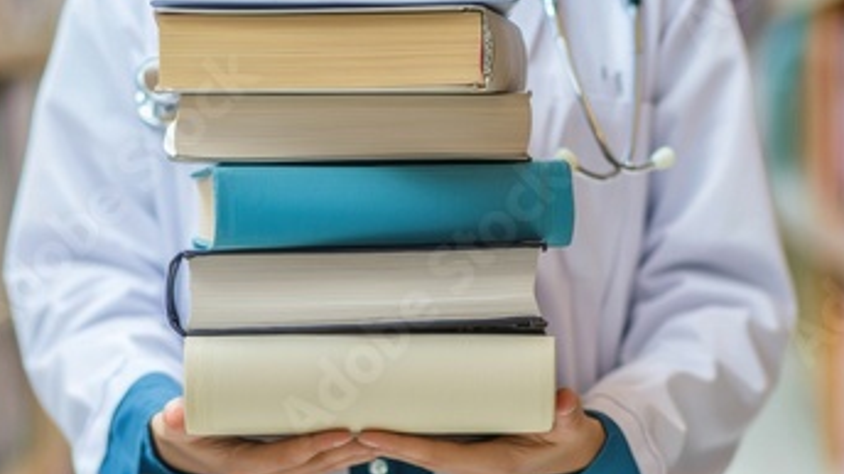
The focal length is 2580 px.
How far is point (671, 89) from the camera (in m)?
1.884
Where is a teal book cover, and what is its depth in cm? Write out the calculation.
Pixel: (383, 207)
Edges: (202, 207), (570, 202)
Size in the image = sqrt((570 - 202)^2 + (207 - 202)^2) = 368 px
Actual size ≈ 22.9 cm
Distance = focal length * actual size / size in the image = 2580 * 22.9 / 368 = 160.5 cm
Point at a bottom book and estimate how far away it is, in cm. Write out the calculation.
Pixel: (371, 381)
Edges: (185, 386), (553, 381)
Size in the image = sqrt((553 - 185)^2 + (386 - 381)^2) = 368 px
Actual size ≈ 22.9 cm
Distance = focal length * actual size / size in the image = 2580 * 22.9 / 368 = 160.5 cm
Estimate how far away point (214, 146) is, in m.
1.585
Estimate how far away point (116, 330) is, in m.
1.844
